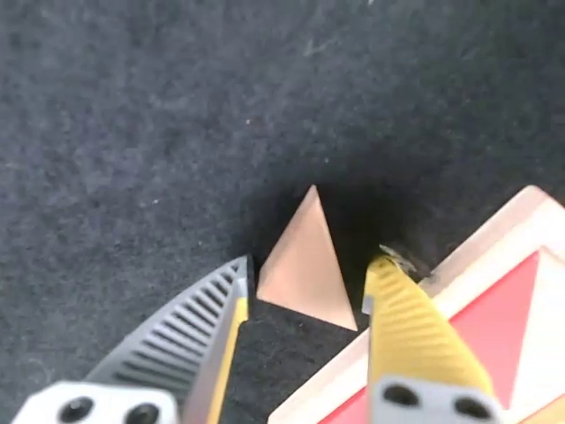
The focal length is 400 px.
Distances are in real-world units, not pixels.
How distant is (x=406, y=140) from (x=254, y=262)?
5.0 cm

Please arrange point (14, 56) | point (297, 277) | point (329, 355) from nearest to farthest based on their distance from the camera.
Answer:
point (14, 56), point (297, 277), point (329, 355)

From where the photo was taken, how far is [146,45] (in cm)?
8.3

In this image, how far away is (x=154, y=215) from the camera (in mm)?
101

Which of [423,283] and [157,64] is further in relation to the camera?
[423,283]

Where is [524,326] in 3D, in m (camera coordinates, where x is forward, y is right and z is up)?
(0.115, 0.072, -0.034)

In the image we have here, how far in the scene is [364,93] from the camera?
3.43 inches

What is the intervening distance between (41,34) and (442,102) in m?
0.085

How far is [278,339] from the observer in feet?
0.403

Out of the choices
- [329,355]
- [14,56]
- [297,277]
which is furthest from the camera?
[329,355]

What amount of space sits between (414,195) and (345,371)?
0.195 feet

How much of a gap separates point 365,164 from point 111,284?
0.077m

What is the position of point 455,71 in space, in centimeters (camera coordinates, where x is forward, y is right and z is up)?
(8.4, 3.8, 2.8)

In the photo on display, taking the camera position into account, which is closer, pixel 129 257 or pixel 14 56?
pixel 14 56

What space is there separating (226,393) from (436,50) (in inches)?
4.71

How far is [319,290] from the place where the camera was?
10.7 centimetres

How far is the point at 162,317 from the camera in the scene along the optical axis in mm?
95

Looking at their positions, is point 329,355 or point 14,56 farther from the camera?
point 329,355

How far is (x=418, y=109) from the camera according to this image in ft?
0.290

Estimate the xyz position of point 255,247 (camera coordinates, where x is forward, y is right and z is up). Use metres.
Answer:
(0.107, -0.005, -0.011)

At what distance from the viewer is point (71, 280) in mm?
113

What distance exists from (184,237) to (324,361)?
6.1 centimetres

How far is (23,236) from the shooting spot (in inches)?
4.14
